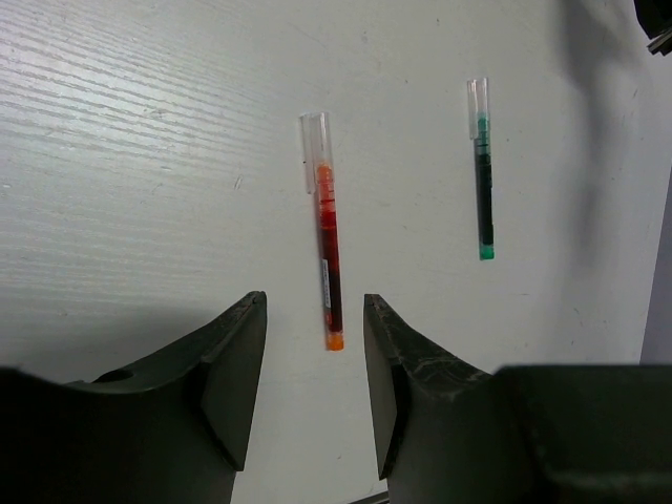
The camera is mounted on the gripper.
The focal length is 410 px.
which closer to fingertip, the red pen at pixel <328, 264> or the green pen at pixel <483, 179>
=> the red pen
